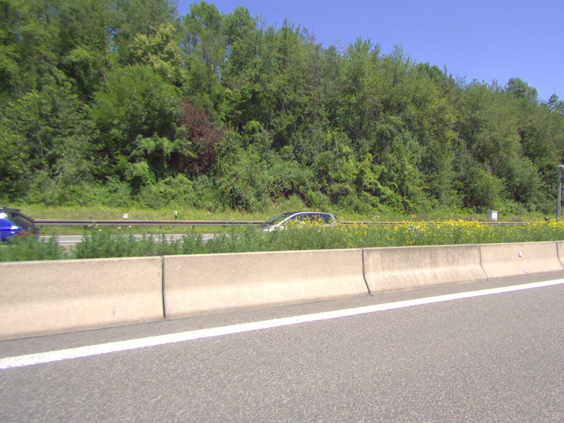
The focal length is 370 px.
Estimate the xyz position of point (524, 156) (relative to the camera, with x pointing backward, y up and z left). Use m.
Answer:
(-63.42, 9.60, -44.21)

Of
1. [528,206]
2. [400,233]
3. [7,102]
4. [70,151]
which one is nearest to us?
[400,233]

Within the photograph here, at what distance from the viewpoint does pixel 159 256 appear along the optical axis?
528 cm

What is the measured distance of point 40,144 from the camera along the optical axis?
2983 centimetres

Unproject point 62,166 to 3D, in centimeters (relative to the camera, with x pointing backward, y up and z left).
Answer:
(-2676, 302, 1510)

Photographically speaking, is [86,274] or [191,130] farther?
[191,130]

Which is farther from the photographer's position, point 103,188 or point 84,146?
point 84,146

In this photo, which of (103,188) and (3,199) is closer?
(3,199)

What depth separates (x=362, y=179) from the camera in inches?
1701

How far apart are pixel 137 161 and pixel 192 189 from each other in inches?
193

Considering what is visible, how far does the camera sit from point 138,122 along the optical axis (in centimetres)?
3257

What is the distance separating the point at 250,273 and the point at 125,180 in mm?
28627

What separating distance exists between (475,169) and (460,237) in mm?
48476

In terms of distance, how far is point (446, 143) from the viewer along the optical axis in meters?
55.5

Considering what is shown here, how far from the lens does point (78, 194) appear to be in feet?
95.5

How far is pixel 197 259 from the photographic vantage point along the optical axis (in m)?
5.44

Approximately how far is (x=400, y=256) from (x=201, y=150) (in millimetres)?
29650

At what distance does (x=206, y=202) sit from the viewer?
107 ft

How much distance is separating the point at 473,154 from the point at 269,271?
61233 millimetres

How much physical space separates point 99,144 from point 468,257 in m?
29.7

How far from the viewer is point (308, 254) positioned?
20.6 ft

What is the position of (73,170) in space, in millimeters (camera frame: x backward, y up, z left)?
(-30216, 3120, 16255)

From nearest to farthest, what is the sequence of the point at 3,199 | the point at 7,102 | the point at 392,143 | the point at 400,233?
the point at 400,233
the point at 3,199
the point at 7,102
the point at 392,143
